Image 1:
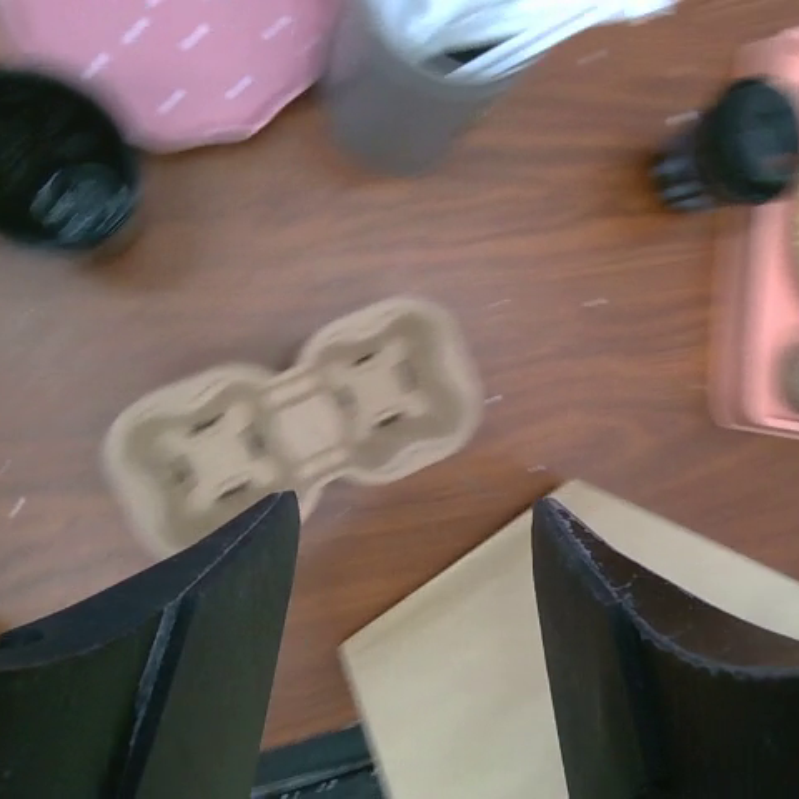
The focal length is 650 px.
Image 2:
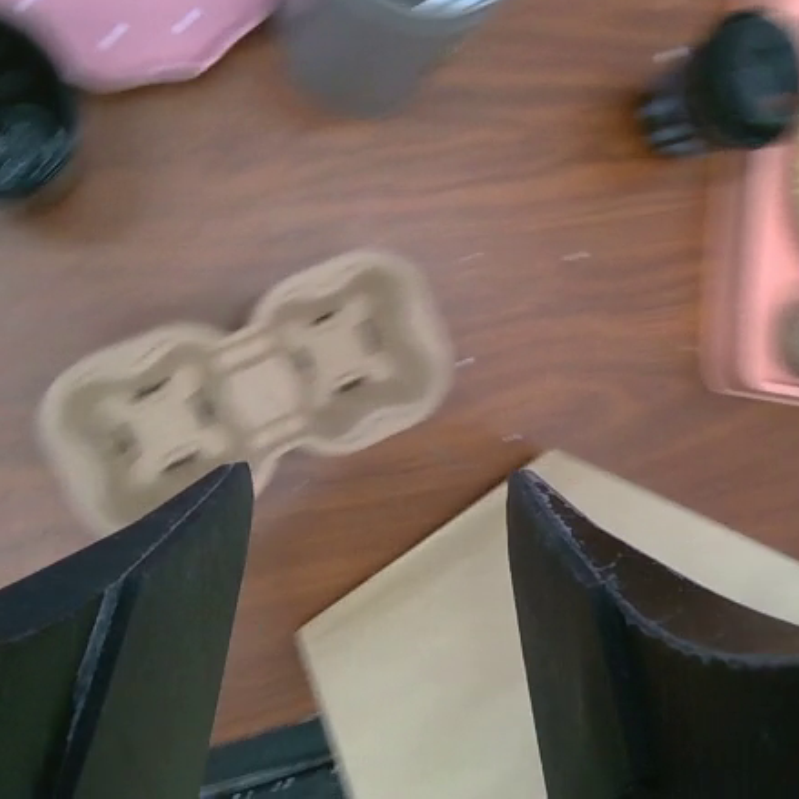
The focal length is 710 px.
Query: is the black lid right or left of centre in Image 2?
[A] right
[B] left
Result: A
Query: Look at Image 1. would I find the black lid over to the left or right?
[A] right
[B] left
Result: A
